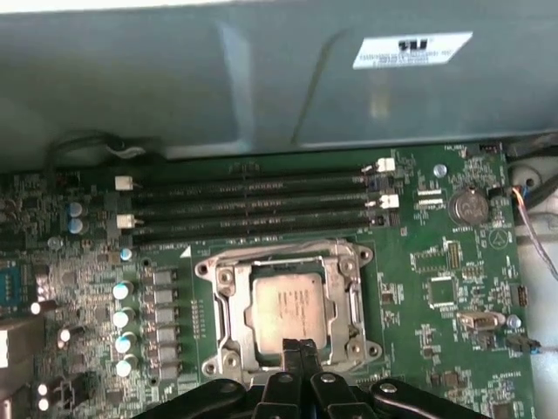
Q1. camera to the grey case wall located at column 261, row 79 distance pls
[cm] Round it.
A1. 11

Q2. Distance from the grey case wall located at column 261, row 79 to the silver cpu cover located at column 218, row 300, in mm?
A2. 125

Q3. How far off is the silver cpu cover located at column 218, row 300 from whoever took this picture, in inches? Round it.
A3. 8

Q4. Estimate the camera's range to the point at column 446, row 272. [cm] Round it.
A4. 21

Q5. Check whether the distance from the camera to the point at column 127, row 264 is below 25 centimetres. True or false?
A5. true

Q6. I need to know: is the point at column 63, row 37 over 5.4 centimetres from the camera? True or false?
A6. true

